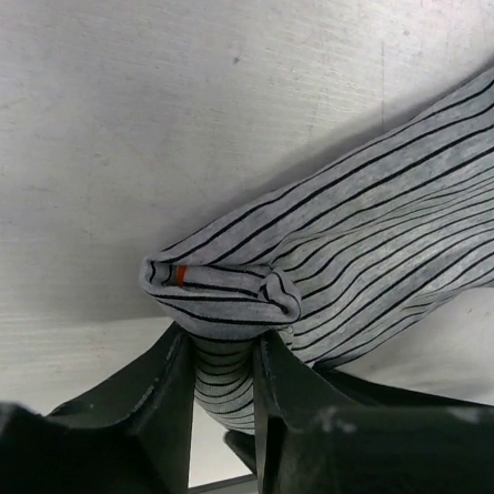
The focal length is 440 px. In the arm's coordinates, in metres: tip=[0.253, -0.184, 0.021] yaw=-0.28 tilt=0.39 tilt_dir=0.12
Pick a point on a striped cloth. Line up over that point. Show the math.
Striped cloth: pixel (477, 194)
Going straight down, the gripper lands at: (227, 321)
Offset right in the picture ~ 0.092 m
Offset up in the picture ~ 0.032 m
Picture right, in the arm's axes = (cos(yaw), sin(yaw)) = (cos(-0.28), sin(-0.28)) = (0.961, -0.276)
Picture up, in the arm's axes = (-sin(yaw), cos(yaw)) = (0.276, 0.961)
Move = offset right * picture right + offset up * picture up = 0.092 * (0.961, -0.276) + 0.032 * (0.276, 0.961) = (0.097, 0.005) m
Target = tip + move = (0.253, -0.184) + (0.097, 0.005) = (0.350, -0.179) m
Length of the move = sqrt(0.097**2 + 0.005**2) = 0.097 m
Lined up before moving (within 0.02 m)? 0.097 >= 0.02, so no
